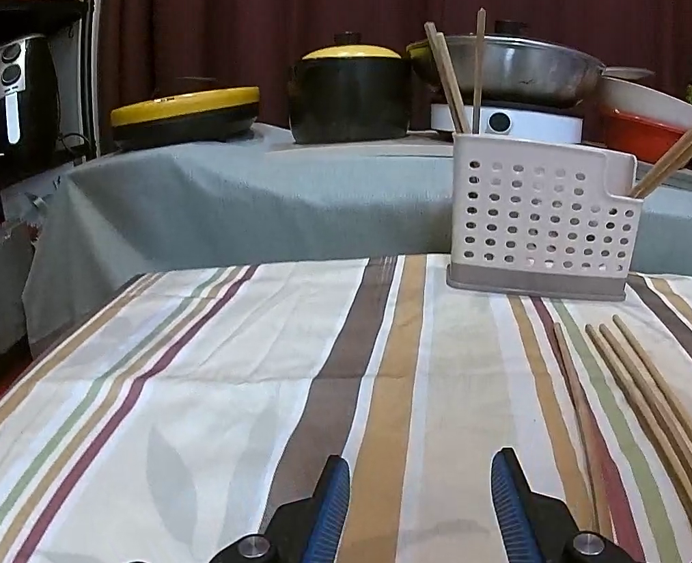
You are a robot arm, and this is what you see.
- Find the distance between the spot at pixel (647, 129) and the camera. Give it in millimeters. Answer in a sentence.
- The camera is separated from the spot at pixel (647, 129) by 523mm.
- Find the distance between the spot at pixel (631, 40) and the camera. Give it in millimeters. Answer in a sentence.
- The range from the camera to the spot at pixel (631, 40) is 766mm.
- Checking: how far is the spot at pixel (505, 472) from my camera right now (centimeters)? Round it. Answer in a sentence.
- The depth of the spot at pixel (505, 472) is 10cm.
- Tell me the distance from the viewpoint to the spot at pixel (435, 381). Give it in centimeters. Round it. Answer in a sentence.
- The spot at pixel (435, 381) has a depth from the camera of 25cm.
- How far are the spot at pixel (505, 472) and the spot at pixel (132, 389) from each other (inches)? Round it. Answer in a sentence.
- The spot at pixel (505, 472) and the spot at pixel (132, 389) sit about 10in from each other.
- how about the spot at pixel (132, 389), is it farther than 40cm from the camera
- No.
